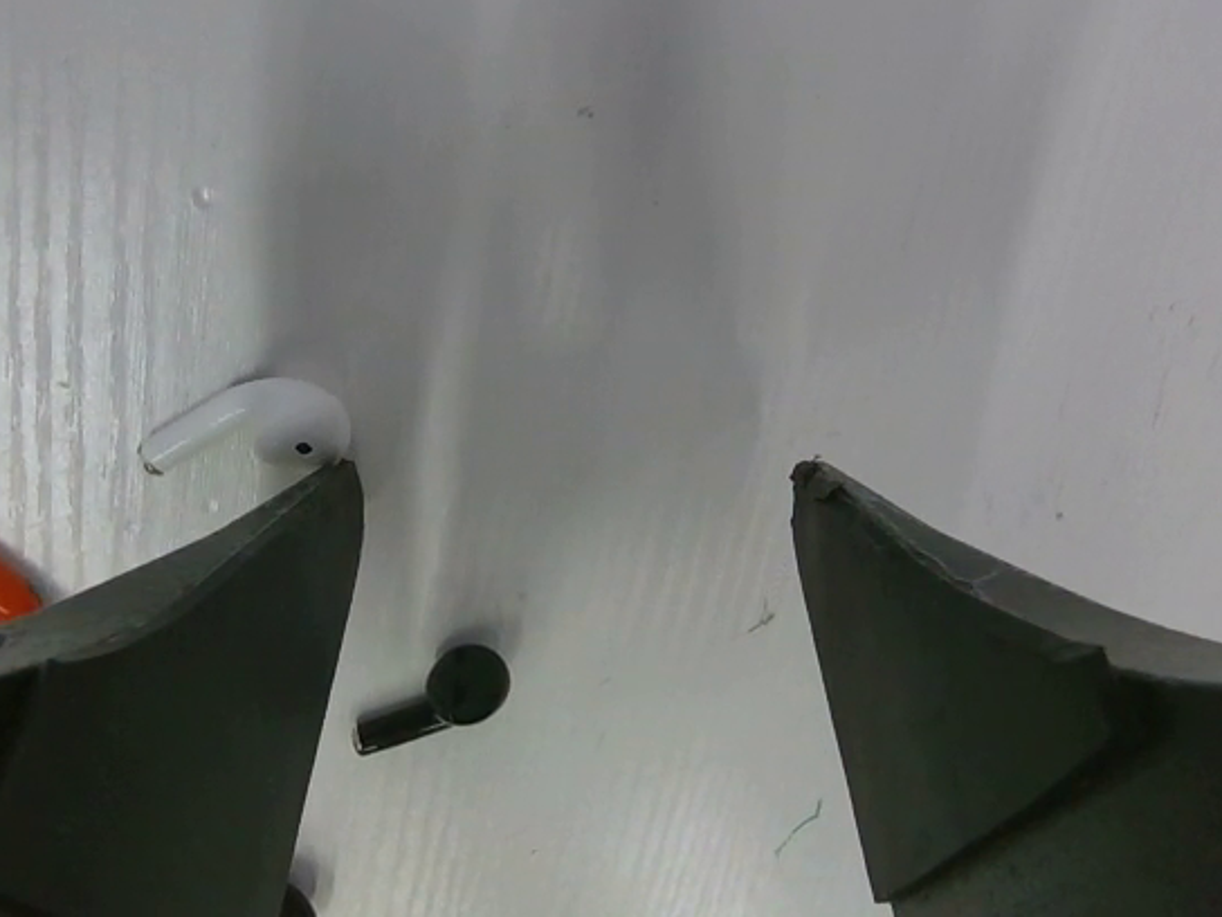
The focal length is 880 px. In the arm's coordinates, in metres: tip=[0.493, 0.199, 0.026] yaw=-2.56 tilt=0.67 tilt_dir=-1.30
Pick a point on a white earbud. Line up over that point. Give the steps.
White earbud: pixel (299, 423)
Where the gripper would land: (560, 456)
Offset right in the image: about -0.045 m
Offset up in the image: about 0.009 m
Image right, in the arm's axes = (cos(yaw), sin(yaw)) = (cos(-2.56), sin(-2.56)) = (-0.836, -0.549)
Image up, in the arm's axes = (-sin(yaw), cos(yaw)) = (0.549, -0.836)
Move = offset right * image right + offset up * image up = -0.045 * (-0.836, -0.549) + 0.009 * (0.549, -0.836) = (0.043, 0.017) m
New position = tip + move = (0.493, 0.199) + (0.043, 0.017) = (0.536, 0.216) m
Distance to move = sqrt(0.043^2 + 0.017^2) = 0.046 m
Lined up before the move (within 0.02 m)? 0.046 >= 0.02, so no
